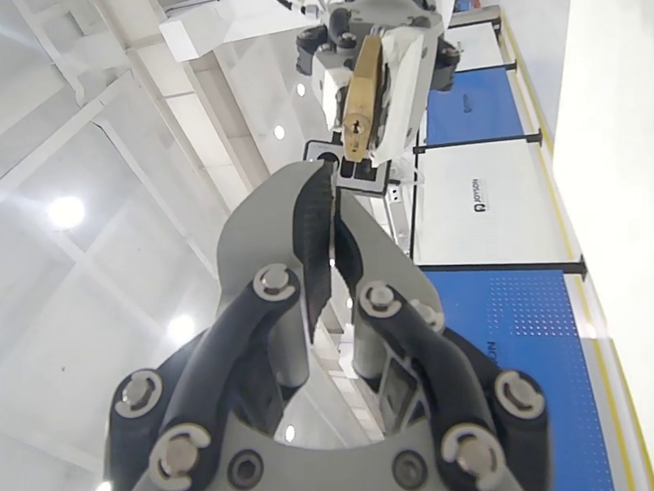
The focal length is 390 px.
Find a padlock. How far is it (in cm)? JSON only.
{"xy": [361, 101], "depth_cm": 15.1}
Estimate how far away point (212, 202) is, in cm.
402.9
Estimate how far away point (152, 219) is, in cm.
327.1
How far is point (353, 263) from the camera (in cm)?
10.8
